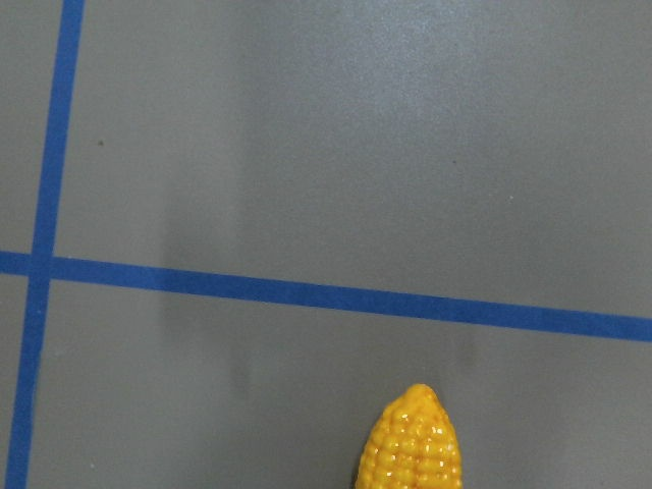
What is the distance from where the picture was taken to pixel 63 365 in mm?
208

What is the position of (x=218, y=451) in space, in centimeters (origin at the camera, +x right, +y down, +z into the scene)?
(-4.7, 9.1, 20.4)

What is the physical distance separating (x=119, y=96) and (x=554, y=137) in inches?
7.50

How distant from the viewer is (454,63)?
202 millimetres

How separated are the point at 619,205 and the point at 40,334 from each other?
10.16 inches

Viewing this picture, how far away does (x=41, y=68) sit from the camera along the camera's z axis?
0.691 ft

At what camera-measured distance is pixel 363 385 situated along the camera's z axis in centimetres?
20.2

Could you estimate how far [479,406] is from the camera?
19.9 centimetres

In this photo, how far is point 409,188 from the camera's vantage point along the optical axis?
0.664 ft

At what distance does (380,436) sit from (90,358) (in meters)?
0.130

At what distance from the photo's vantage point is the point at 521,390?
7.82 inches

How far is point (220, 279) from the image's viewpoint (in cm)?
20.5

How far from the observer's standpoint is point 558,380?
19.8 cm

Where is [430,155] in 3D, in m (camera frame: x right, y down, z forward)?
(0.045, -0.038, 0.202)

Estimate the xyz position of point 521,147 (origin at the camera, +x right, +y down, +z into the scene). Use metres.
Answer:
(0.083, -0.041, 0.201)

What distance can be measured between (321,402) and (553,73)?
0.567 feet

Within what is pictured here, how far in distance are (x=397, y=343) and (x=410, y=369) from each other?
1.2 centimetres

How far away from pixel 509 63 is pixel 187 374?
194mm
